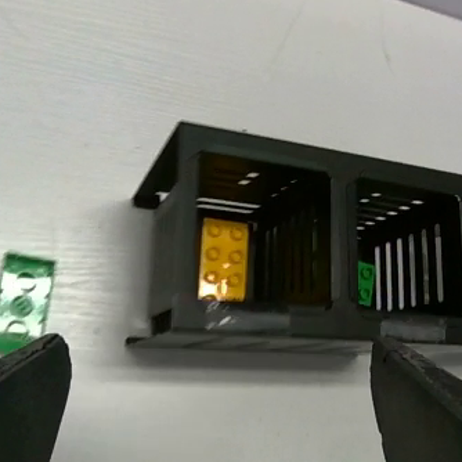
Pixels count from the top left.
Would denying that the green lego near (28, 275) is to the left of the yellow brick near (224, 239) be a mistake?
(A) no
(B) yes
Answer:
(B)
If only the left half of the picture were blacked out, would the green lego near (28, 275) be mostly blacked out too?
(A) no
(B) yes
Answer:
(B)
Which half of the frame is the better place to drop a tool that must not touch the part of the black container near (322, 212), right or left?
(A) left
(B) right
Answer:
(A)
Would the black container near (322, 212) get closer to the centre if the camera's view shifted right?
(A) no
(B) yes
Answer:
(B)
